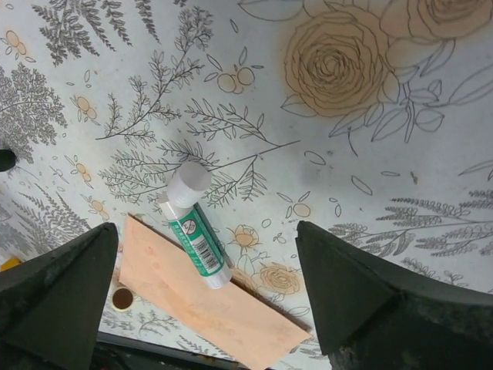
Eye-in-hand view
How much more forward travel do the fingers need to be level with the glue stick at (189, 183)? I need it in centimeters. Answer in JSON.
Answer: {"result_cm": 4.3}
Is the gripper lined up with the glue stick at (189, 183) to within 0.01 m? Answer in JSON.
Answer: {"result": false}
